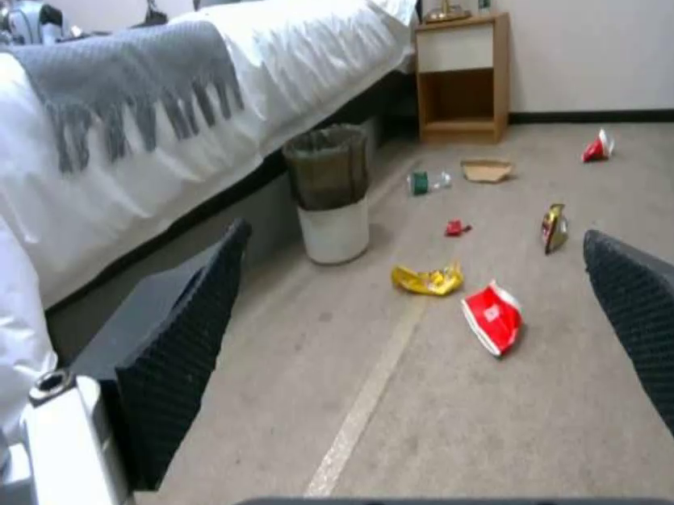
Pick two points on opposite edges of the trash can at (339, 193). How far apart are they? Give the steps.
Physical size ≈ 19.8 cm
Endpoints: (297, 203), (368, 187)
Size in pixels = sqrt((368 - 297)^2 + (203 - 187)^2) = 73 px
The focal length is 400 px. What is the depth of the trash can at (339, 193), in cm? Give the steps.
Depth = focal length * physical size / size in pixels = 400 * 19.8 / 73 = 108.5 cm
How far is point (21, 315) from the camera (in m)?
0.579
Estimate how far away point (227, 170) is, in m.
0.999
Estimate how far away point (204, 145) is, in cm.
92.6
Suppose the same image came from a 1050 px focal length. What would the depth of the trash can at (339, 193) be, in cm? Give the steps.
Depth = focal length * physical size / size in pixels = 1050 * 19.8 / 73 = 284.8 cm
